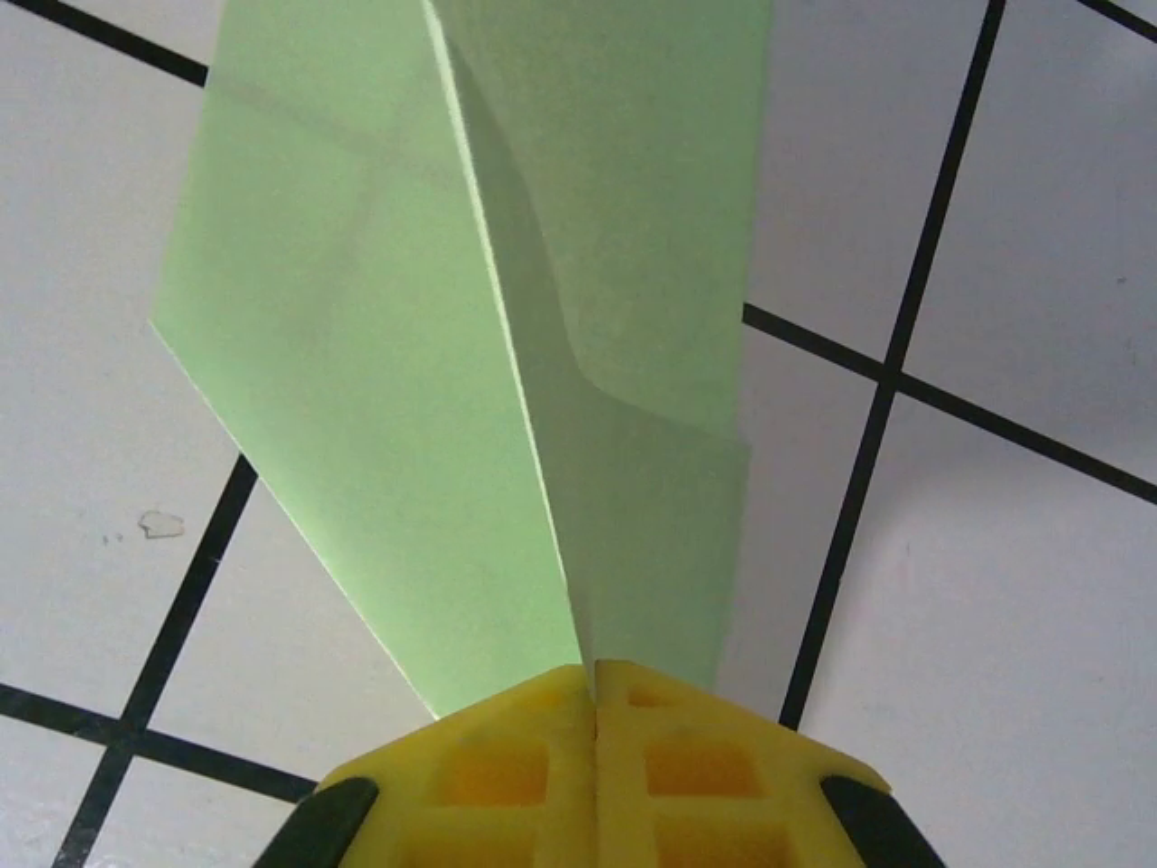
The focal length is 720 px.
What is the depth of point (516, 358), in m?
0.121
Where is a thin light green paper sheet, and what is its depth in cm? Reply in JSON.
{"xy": [483, 411], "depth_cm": 11.9}
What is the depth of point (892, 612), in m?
0.130
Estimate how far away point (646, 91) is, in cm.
13.0
